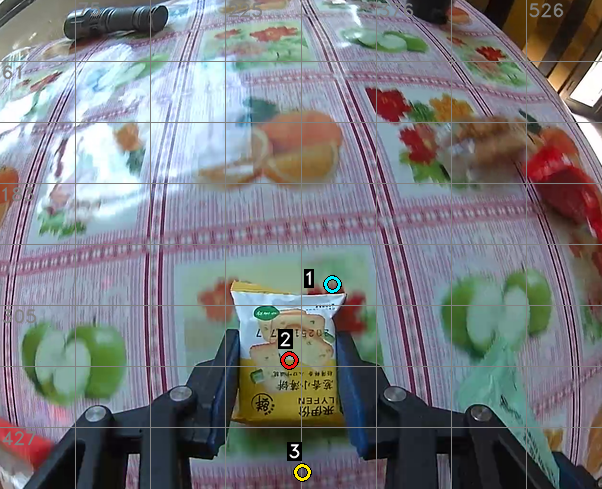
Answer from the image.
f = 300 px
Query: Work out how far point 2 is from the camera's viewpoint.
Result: ~106 mm
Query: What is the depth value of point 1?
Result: ~130 mm
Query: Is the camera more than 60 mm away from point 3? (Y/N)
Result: Y
